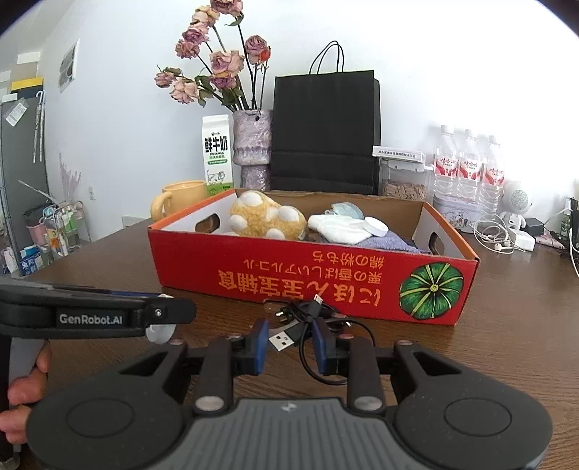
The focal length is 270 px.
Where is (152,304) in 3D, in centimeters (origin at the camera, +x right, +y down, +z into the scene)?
(-7.9, 2.5, 13.8)

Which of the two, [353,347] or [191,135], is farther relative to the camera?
[191,135]

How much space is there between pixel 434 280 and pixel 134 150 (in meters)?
1.26

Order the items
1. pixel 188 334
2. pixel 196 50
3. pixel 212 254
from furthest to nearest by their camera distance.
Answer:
pixel 196 50 → pixel 212 254 → pixel 188 334

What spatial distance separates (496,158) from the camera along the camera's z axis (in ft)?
1.49

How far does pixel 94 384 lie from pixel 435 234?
0.36m

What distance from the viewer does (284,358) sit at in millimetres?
197

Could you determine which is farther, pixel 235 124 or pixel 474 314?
pixel 235 124

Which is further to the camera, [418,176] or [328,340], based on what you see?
[418,176]

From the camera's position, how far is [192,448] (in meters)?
0.04

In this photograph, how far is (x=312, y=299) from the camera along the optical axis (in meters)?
0.24

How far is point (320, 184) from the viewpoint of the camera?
0.60m

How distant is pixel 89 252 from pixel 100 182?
1.17m

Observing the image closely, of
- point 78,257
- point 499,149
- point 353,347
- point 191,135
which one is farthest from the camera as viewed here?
point 191,135

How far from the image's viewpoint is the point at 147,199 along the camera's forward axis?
1.07 m

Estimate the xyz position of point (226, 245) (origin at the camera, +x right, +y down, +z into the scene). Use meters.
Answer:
(-0.057, -0.014, 0.239)

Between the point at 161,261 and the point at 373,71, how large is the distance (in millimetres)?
529

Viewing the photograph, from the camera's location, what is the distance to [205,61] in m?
0.68

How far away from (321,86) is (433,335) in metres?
0.56

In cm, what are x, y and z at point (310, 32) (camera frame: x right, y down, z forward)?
(5.5, -62.7, 53.6)

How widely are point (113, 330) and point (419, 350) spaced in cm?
13.7

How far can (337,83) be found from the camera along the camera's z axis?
1.628 feet

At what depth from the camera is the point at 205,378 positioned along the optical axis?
0.07m
